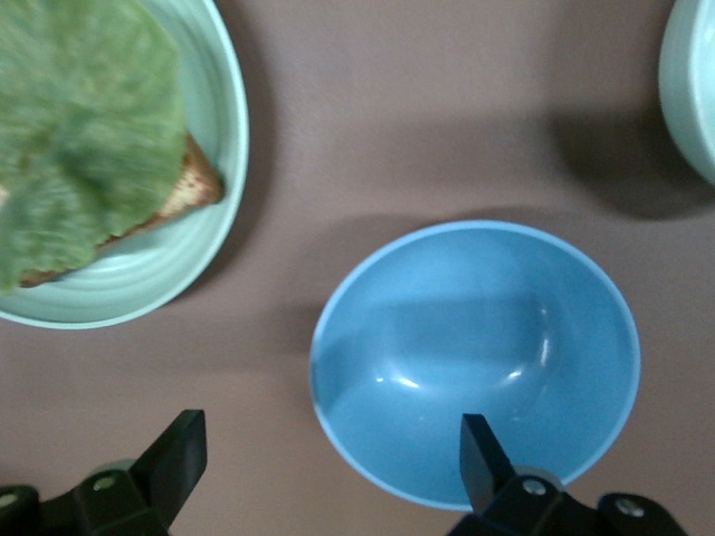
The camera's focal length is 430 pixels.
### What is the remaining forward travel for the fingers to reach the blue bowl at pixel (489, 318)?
6 cm ahead.

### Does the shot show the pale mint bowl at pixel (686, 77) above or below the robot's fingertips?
The pale mint bowl at pixel (686, 77) appears above the robot's fingertips in the shot.

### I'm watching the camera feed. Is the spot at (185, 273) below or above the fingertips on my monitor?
In the shot, the spot at (185, 273) is above the fingertips.

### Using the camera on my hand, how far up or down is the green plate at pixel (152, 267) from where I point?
I'd say 6 cm up.

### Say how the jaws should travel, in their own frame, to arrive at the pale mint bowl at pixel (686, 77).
You'd move 13 cm to the right, 14 cm up and 1 cm forward.

